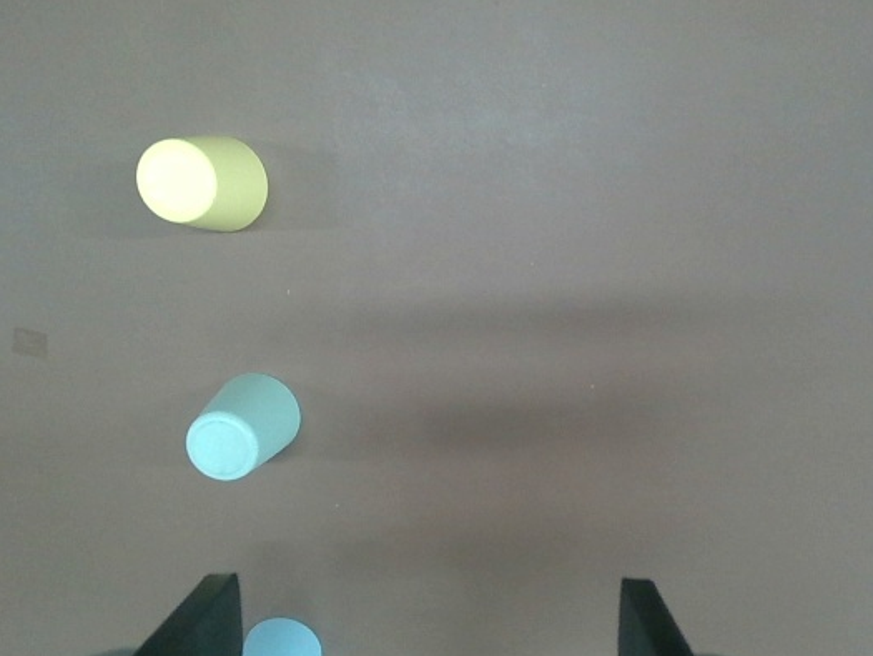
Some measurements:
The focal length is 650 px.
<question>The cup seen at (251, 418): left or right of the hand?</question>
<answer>left</answer>
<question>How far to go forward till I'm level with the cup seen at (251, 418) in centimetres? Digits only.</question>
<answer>33.1</answer>
